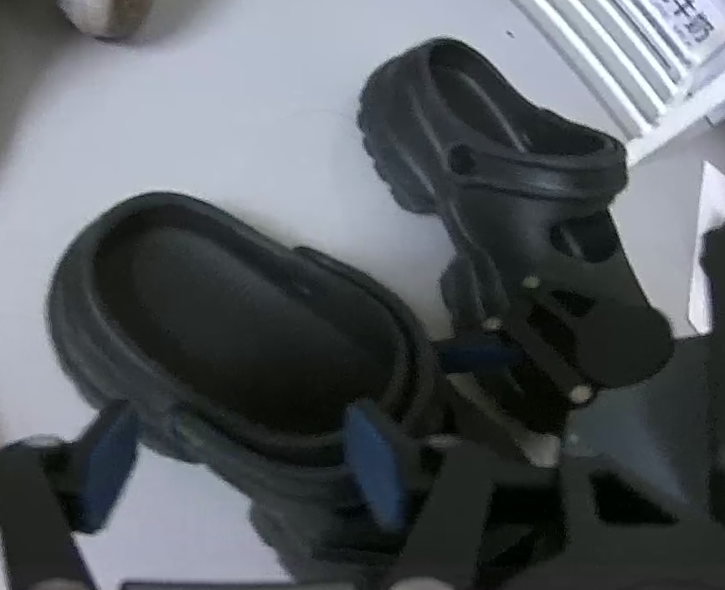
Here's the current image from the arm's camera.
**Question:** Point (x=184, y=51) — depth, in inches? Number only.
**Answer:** 12.7

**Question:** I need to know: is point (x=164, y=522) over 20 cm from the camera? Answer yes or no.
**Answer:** Yes

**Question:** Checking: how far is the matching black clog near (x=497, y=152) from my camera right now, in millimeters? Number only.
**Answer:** 302

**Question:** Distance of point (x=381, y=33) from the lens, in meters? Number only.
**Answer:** 0.411

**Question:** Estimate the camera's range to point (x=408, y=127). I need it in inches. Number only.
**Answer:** 13.1

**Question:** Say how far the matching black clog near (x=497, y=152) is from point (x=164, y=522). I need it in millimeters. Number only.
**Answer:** 234

